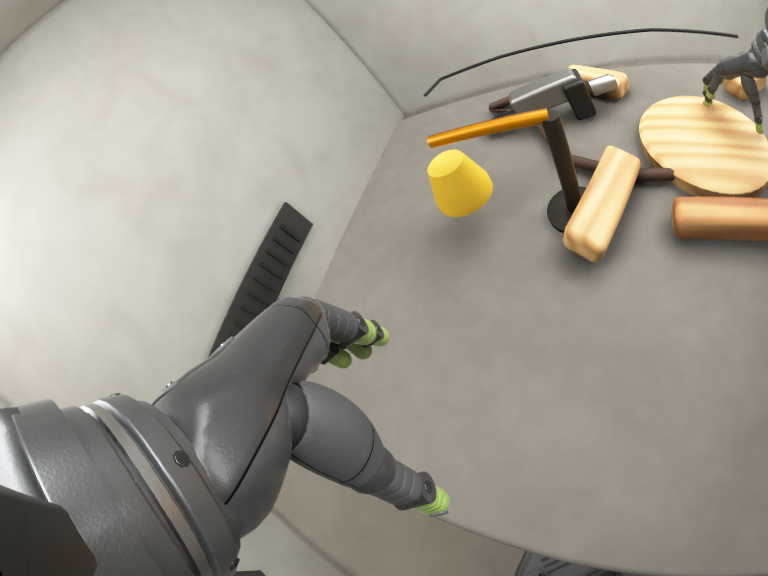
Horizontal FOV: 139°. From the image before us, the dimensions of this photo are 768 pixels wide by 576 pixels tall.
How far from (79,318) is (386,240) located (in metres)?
1.50

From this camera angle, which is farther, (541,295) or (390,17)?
(390,17)

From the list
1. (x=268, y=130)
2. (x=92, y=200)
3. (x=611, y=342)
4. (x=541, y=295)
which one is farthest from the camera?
(x=268, y=130)

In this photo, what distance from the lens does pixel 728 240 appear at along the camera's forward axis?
0.815 ft

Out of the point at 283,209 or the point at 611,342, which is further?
the point at 283,209

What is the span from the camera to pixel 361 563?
101.6 cm

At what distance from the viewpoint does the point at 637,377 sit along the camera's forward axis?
0.28 metres

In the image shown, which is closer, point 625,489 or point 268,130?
point 625,489

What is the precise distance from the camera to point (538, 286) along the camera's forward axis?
42.7 cm

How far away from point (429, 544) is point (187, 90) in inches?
99.40

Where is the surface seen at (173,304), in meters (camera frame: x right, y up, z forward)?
(-1.096, -0.086, 1.390)

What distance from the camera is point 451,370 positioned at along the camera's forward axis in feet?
1.48

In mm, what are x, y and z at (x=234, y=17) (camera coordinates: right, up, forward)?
(-1019, 1843, 1414)

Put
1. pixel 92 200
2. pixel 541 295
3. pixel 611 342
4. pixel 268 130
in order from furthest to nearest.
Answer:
pixel 268 130 > pixel 92 200 > pixel 541 295 > pixel 611 342

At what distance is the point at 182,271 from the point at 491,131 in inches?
63.26

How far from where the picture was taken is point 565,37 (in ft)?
4.89

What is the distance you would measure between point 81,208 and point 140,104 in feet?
2.08

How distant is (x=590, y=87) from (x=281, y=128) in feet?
6.13

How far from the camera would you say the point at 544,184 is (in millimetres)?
502

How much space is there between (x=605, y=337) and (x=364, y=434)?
14.66 inches

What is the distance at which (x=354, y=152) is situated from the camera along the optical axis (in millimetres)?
2327

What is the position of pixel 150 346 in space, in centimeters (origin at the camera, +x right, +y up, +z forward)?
(-119.3, -29.9, 128.7)

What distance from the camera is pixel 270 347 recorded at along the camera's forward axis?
0.10 m
